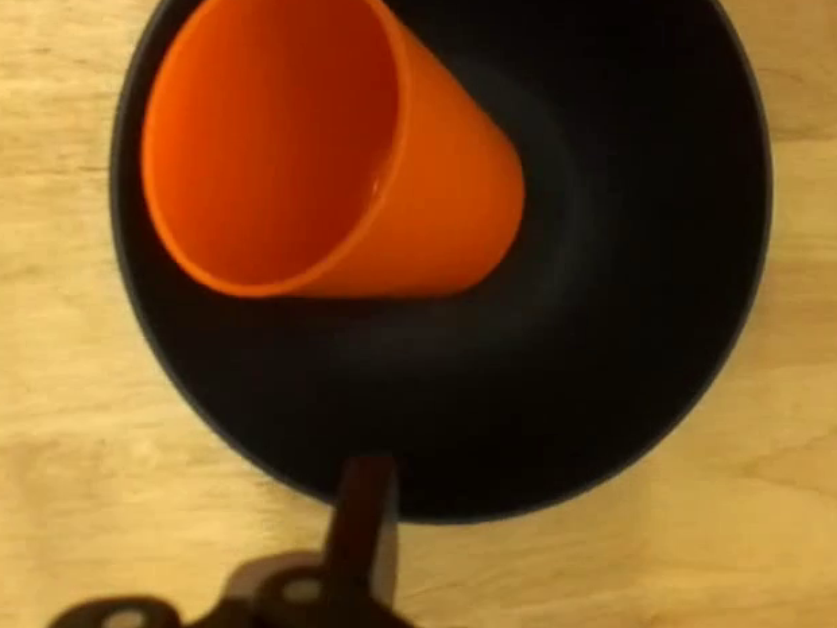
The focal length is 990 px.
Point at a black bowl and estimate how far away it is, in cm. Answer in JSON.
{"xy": [516, 383], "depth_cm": 32.5}
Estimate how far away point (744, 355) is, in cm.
34.5
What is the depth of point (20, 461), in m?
0.32
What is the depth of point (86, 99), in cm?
29.9
